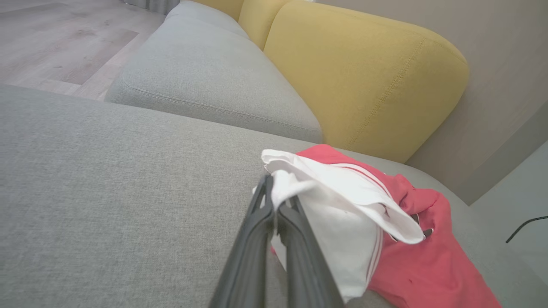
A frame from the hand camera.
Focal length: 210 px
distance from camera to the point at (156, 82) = 45 cm
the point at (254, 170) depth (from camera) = 27 cm
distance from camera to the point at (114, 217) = 16 cm
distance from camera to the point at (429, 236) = 25 cm
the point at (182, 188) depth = 21 cm
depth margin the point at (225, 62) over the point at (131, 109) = 35 cm
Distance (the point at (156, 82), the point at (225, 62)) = 27 cm
